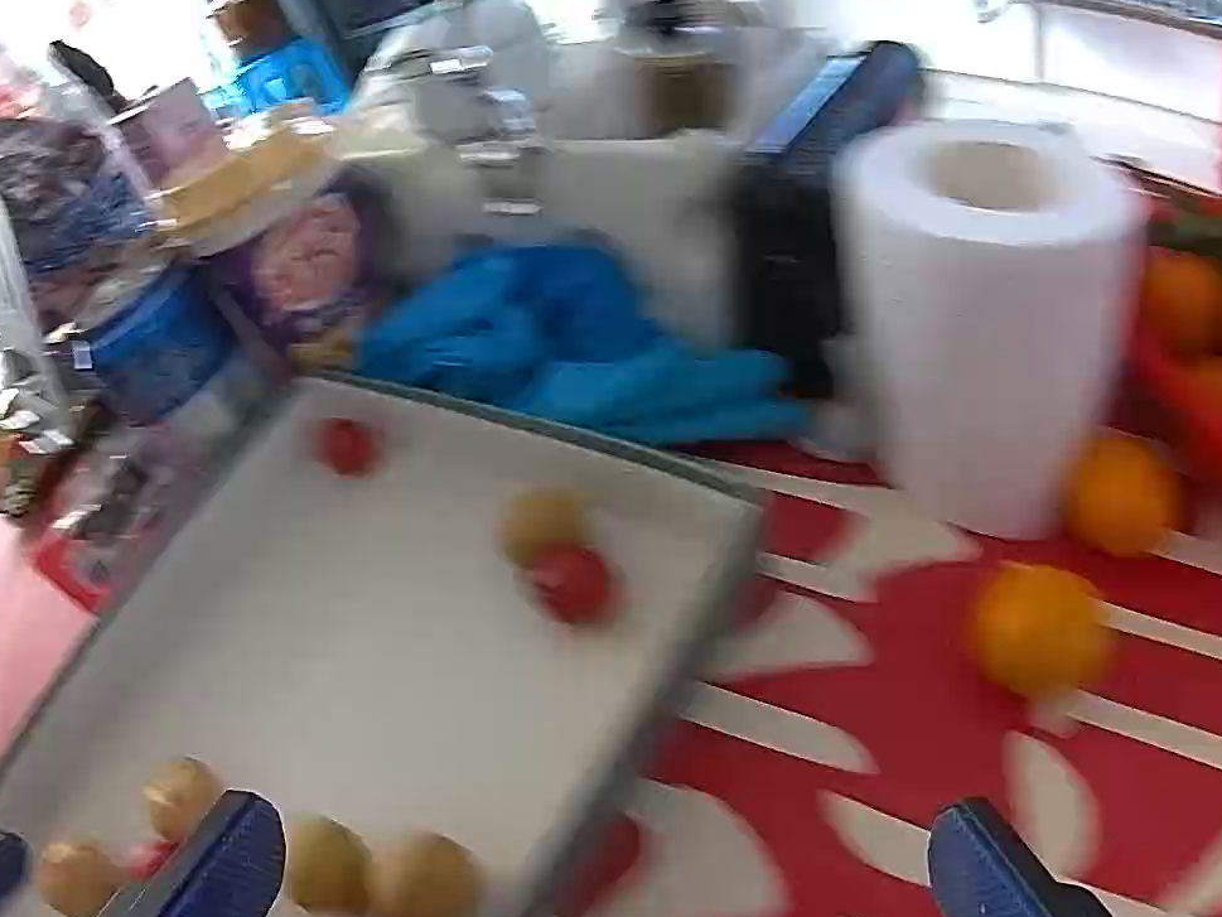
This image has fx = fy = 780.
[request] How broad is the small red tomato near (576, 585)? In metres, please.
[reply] roughly 0.023 metres
